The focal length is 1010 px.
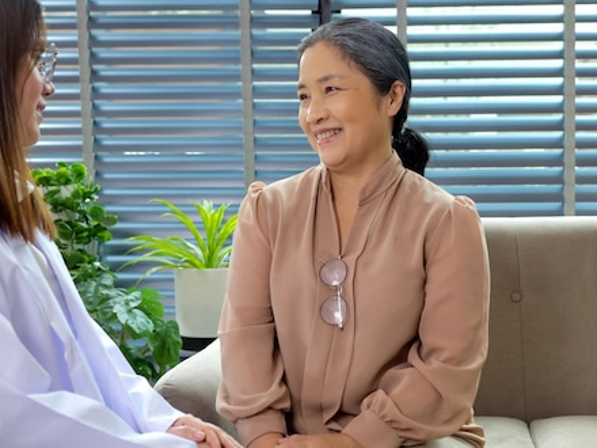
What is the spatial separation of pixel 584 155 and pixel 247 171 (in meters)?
1.25

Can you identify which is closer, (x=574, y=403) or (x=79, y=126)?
(x=574, y=403)

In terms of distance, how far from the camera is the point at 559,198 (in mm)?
3730

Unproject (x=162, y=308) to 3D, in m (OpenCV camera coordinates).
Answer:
(-0.47, 0.29, 3.49)

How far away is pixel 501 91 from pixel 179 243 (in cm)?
133

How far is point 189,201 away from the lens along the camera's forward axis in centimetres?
388

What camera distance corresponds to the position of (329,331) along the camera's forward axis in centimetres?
220

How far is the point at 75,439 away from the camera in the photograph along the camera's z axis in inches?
60.3

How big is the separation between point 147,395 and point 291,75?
6.71 ft

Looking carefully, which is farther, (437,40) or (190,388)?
(437,40)

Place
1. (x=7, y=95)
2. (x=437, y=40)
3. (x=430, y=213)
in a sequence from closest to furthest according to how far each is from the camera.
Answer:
1. (x=7, y=95)
2. (x=430, y=213)
3. (x=437, y=40)

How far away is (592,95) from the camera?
3.68 metres

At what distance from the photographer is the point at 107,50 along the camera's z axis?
388cm

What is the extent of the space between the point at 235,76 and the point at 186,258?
0.73 m

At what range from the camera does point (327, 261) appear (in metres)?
2.24

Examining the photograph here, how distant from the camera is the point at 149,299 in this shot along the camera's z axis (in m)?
3.47

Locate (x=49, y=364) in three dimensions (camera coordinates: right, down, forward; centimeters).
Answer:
(-39, 22, 161)

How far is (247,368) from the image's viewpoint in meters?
2.23

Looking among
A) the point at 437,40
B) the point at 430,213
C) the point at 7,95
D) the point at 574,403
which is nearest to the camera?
the point at 7,95

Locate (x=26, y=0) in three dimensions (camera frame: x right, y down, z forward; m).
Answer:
(-0.42, -0.35, 1.58)

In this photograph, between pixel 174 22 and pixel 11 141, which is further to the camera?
pixel 174 22

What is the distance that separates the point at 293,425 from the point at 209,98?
1823 millimetres

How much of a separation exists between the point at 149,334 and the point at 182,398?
1.13m
